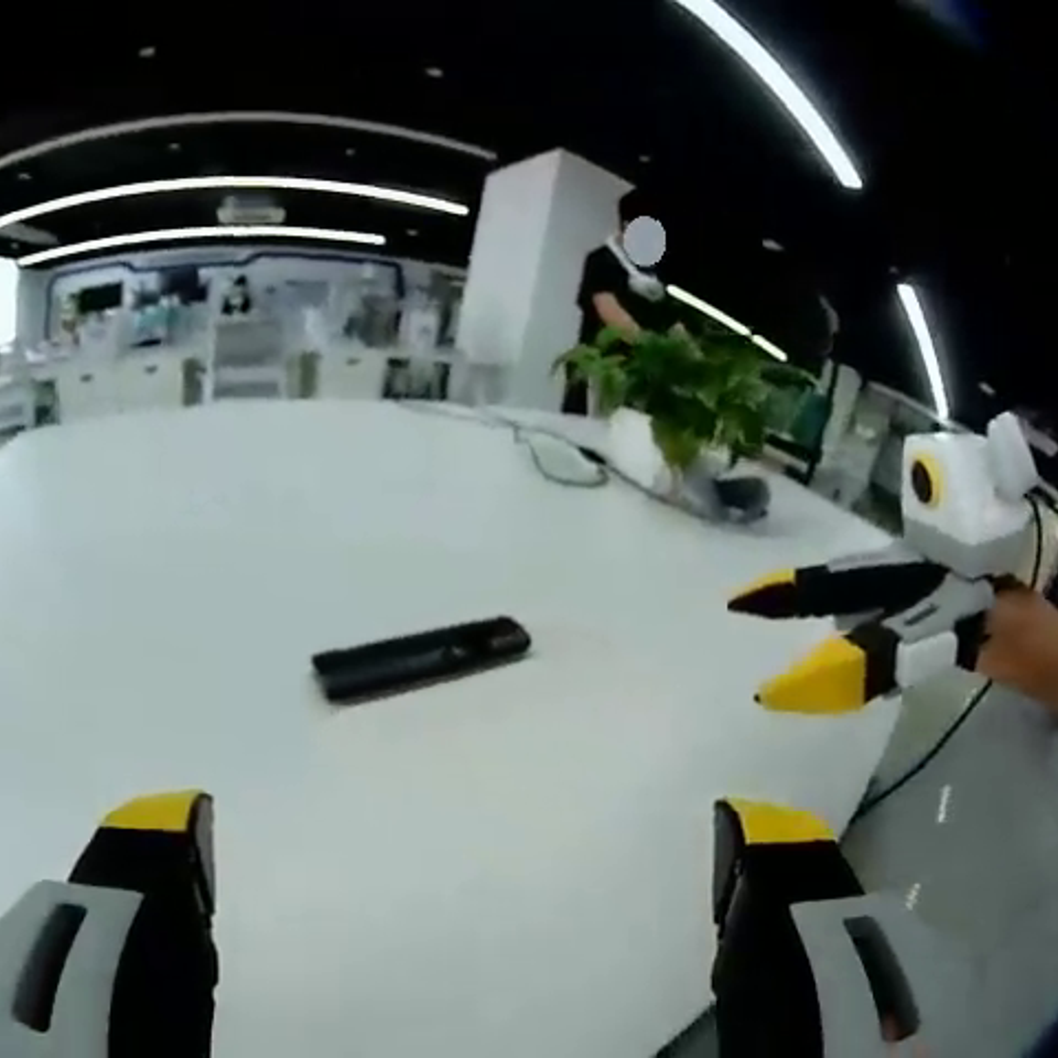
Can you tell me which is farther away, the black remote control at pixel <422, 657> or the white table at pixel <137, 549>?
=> The more distant is the white table.
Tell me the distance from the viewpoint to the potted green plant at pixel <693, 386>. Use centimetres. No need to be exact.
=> It's about 62 centimetres away.
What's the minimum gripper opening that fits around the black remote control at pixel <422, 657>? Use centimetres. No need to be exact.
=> I'd put it at 4 centimetres.
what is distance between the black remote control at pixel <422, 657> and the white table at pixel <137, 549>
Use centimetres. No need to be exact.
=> I'd say 30 centimetres.
